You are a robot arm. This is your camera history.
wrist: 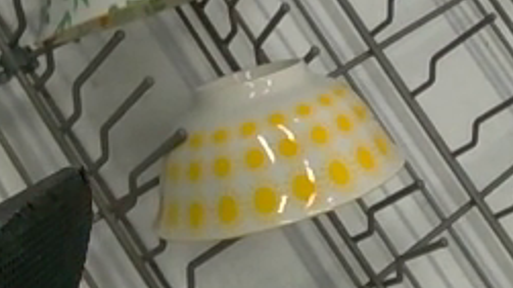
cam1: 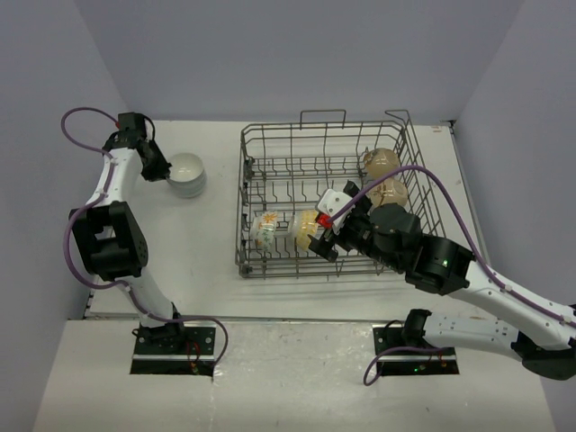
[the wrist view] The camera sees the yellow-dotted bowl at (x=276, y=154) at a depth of 330 mm.
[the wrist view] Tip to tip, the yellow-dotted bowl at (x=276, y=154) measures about 99 mm.
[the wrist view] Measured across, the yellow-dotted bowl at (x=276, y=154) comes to 70 mm.
